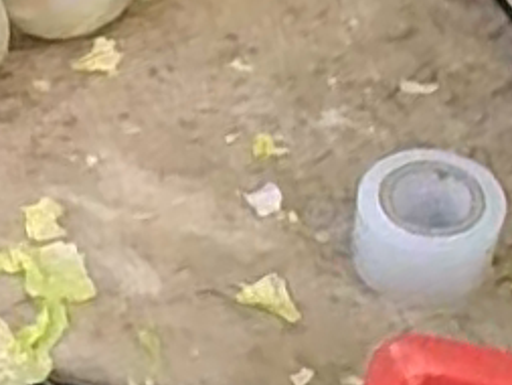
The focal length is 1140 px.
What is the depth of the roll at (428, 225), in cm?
55.9
